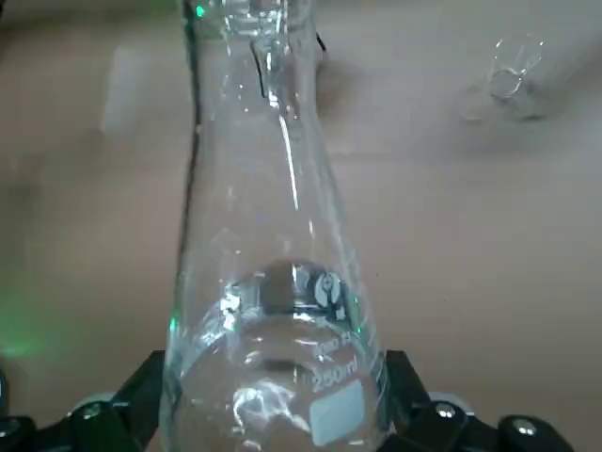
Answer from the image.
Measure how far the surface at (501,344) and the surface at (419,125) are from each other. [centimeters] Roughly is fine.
Roughly 28 cm.

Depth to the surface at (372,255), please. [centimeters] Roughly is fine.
It's 45 cm away.

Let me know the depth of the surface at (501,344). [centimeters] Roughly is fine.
That's 39 cm.

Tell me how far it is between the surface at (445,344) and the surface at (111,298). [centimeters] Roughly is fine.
About 47 cm, straight-line.

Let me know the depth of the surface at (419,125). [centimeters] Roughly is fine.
The camera is 48 cm from the surface at (419,125).

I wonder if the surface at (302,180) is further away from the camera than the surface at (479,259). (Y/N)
Y

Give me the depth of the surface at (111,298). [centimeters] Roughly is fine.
The camera is 54 cm from the surface at (111,298).

